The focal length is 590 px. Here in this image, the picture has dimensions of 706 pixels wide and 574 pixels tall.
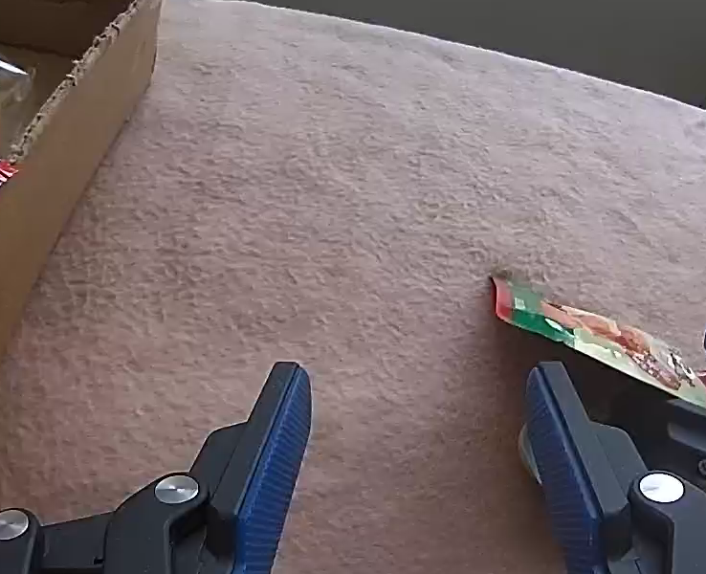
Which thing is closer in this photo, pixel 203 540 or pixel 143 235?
pixel 203 540

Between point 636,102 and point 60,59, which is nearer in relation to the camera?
point 60,59

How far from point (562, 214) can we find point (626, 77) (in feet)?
2.51

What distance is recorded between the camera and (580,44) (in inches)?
31.44

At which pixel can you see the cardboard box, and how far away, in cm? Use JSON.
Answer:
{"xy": [48, 182], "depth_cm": 14.2}

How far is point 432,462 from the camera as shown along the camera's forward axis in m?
0.16

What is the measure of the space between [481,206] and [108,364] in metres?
0.16

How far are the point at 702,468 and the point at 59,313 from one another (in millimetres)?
183

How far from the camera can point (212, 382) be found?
0.534ft

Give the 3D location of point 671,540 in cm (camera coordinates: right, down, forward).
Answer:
(4.0, 3.5, 6.4)

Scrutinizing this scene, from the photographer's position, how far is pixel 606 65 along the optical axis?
32.77 inches

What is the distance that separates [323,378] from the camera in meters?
0.17

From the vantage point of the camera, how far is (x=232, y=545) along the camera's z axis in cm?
7.8

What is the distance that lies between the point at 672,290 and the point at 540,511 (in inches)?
5.41

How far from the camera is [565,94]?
326 millimetres

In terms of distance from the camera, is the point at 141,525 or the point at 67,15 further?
the point at 67,15

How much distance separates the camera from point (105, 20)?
0.724 ft

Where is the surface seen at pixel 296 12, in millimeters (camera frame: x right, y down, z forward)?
(-35, -152, 303)
